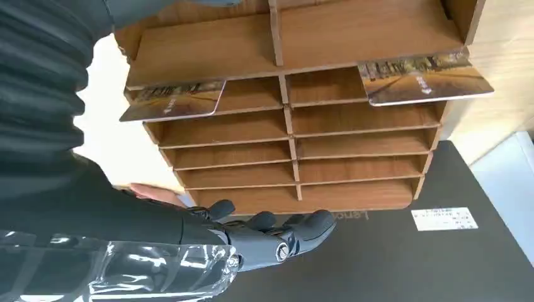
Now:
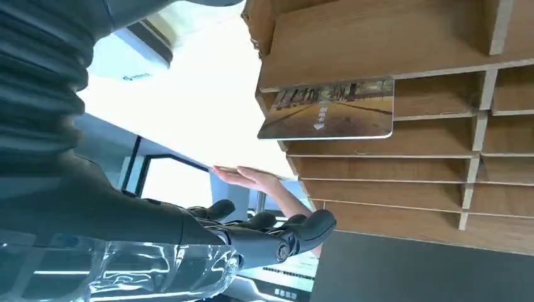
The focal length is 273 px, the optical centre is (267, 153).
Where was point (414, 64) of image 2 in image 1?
[236, 70]
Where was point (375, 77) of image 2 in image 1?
[211, 78]
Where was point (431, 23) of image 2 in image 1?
[247, 44]
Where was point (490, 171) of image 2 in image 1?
[305, 150]
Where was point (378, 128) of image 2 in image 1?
[206, 109]
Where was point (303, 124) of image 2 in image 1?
[157, 110]
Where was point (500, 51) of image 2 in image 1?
[282, 63]
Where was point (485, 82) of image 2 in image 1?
[280, 83]
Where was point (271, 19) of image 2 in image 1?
[137, 33]
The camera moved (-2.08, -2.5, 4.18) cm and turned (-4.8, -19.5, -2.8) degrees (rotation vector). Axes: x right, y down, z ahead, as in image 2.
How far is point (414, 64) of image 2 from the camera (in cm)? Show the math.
Same point in image 1: (236, 70)
Lens distortion: small
With the camera's turn undone = (236, 70) rotated by (4.8, 19.5, 2.8) degrees = (336, 43)
Disparity in x = 336 − 414 = -78 px
Pixels from centre = 336 − 267 = 69 px
Depth = (focal length × move right − pixels from centre × move ahead) ÷ disparity = (273 × (-2.08) − 69 × 4.18) ÷ (-78) = (-567.84 − 288.42) ÷ (-78) = -856.26 ÷ (-78) = 11.0 cm
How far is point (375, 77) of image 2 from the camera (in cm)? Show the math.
Same point in image 1: (211, 78)
Lens distortion: small
With the camera's turn undone = (211, 78) rotated by (4.8, 19.5, 2.8) degrees = (309, 53)
Disparity in x = 309 − 375 = -66 px
Pixels from centre = 309 − 267 = 42 px
Depth = (focal length × move right − pixels from centre × move ahead) ÷ disparity = (273 × (-2.08) − 42 × 4.18) ÷ (-66) = (-567.84 − 175.56) ÷ (-66) = -743.4 ÷ (-66) = 11.3 cm
